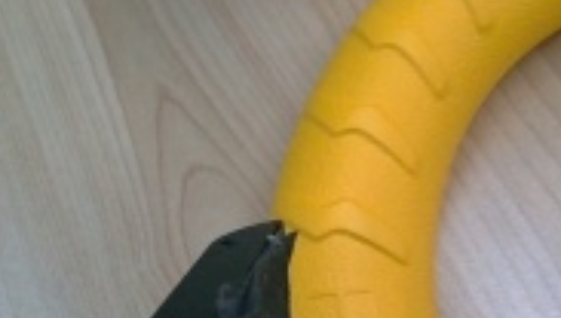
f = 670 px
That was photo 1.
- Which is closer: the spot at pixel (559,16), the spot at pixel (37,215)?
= spot at pixel (559,16)
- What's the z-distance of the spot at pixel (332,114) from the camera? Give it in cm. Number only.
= 16.0
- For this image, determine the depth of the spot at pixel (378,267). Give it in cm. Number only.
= 14.0
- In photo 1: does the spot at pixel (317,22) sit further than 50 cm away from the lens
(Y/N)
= N
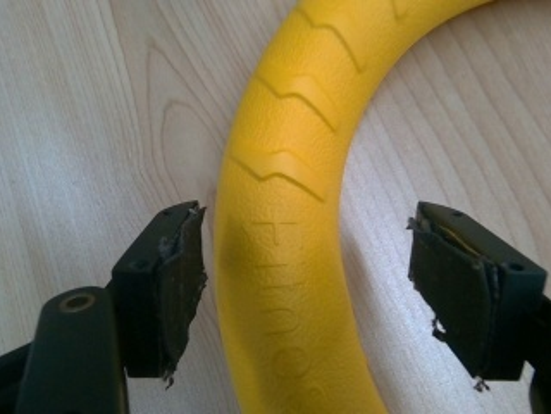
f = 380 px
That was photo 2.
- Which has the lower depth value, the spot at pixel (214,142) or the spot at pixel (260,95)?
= spot at pixel (260,95)
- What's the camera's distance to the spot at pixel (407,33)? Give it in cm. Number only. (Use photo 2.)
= 13.0
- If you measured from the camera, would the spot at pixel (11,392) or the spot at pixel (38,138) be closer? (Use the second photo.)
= spot at pixel (11,392)
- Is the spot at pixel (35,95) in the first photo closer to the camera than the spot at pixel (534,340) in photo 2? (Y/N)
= N
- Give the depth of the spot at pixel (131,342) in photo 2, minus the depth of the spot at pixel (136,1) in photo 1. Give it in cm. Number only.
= -17.4
